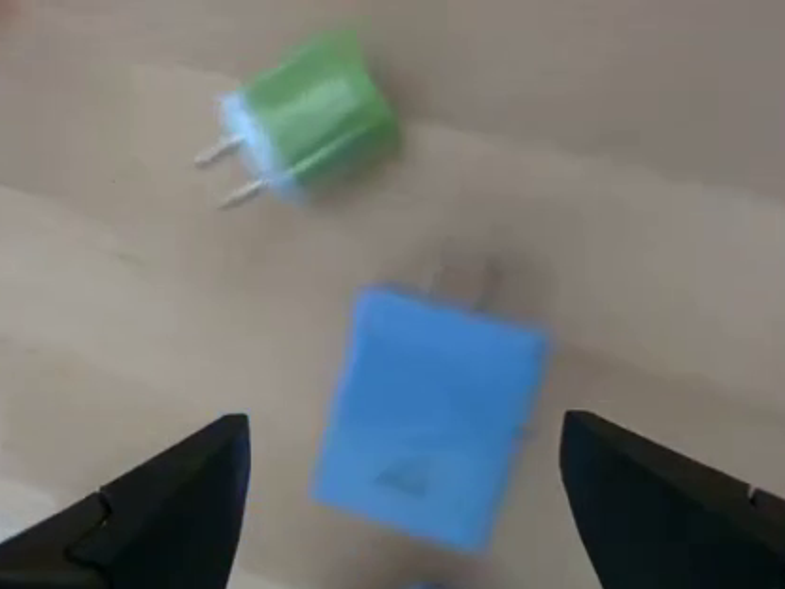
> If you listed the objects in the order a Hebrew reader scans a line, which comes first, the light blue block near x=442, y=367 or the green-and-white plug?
The light blue block
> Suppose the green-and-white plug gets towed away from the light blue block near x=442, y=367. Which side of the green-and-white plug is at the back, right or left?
Right
